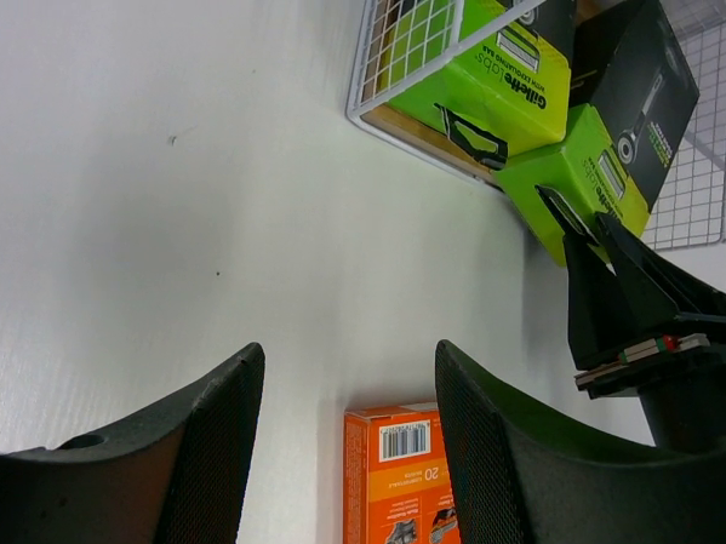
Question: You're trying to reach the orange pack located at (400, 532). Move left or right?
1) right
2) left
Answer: 1) right

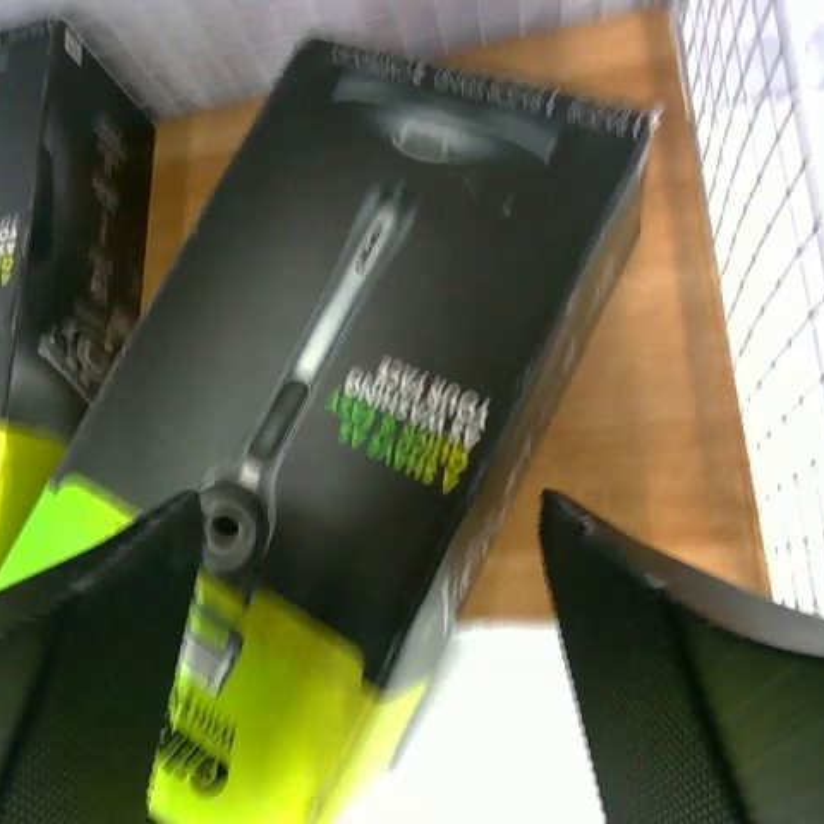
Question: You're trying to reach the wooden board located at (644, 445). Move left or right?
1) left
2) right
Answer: 2) right

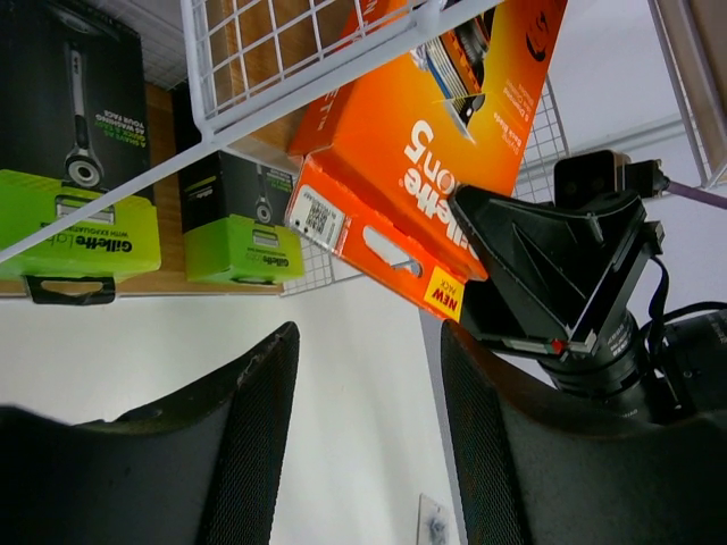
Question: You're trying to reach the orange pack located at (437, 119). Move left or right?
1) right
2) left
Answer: 1) right

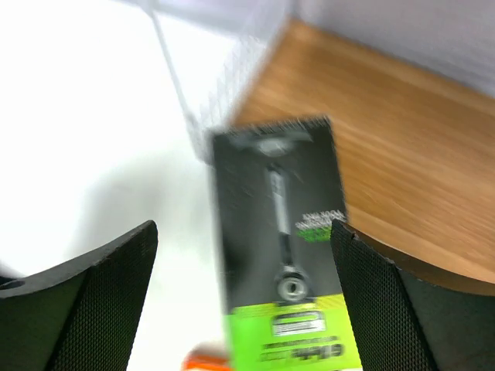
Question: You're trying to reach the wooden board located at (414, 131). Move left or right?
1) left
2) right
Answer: 2) right

